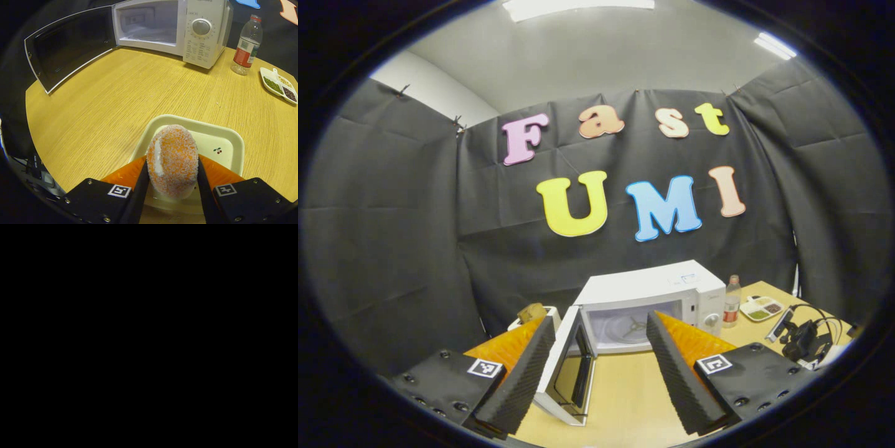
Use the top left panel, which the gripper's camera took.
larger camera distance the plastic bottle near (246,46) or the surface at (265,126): the plastic bottle near (246,46)
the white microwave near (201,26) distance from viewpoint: 173 millimetres
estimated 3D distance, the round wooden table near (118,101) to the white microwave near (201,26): 254 millimetres
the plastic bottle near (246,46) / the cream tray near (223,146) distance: 287 millimetres
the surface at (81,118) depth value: 230 millimetres
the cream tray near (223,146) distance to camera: 151 millimetres
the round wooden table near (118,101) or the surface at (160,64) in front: the round wooden table near (118,101)
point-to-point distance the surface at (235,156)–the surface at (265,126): 116 millimetres
